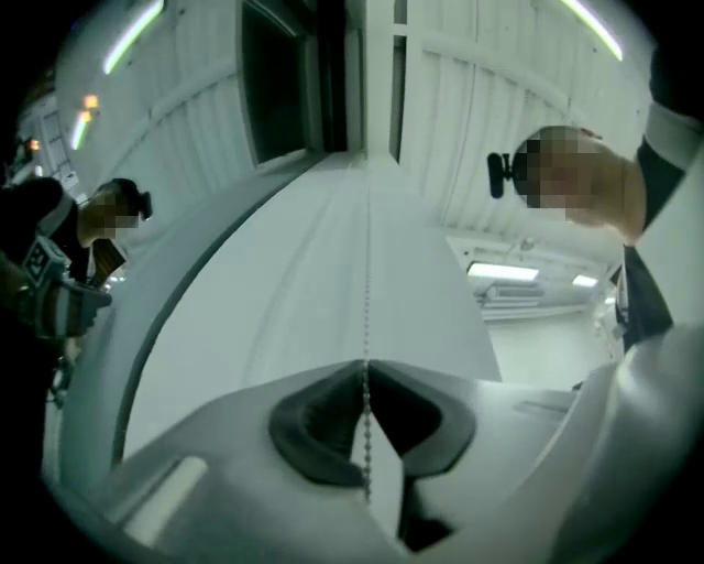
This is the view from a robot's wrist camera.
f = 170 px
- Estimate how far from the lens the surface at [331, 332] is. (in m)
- approximately 0.133 m
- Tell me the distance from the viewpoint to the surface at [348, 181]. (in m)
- approximately 0.383 m
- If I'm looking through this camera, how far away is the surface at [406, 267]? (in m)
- approximately 0.171 m
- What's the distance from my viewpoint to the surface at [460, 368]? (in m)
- approximately 0.115 m
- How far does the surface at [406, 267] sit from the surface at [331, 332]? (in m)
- approximately 0.100 m
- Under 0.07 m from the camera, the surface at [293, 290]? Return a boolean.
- false
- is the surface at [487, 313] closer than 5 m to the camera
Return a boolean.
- true
